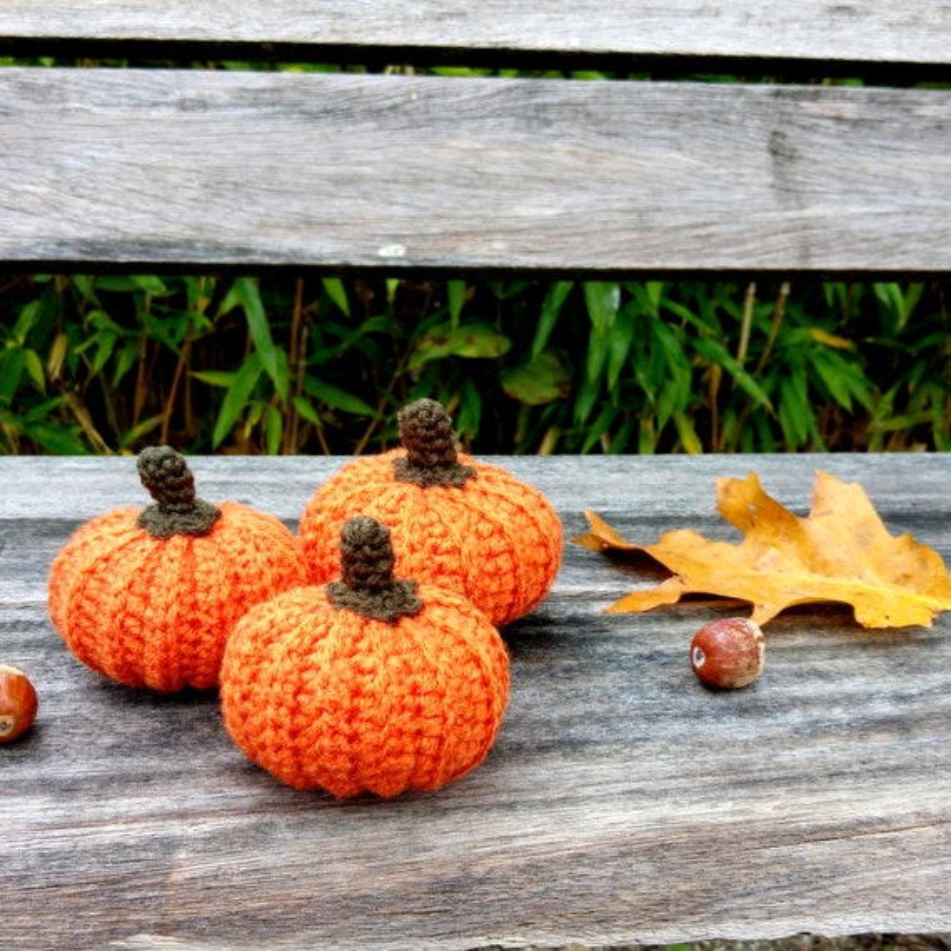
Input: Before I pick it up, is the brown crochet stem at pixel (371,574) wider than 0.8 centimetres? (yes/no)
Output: Yes.
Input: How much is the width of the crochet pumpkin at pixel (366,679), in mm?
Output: 72 millimetres.
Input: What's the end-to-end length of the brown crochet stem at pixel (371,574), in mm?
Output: 28 millimetres.
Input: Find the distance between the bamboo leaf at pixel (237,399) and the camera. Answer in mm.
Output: 891 millimetres.
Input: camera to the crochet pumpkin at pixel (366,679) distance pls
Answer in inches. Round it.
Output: 16 inches.
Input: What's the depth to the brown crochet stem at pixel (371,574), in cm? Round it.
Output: 41 centimetres.
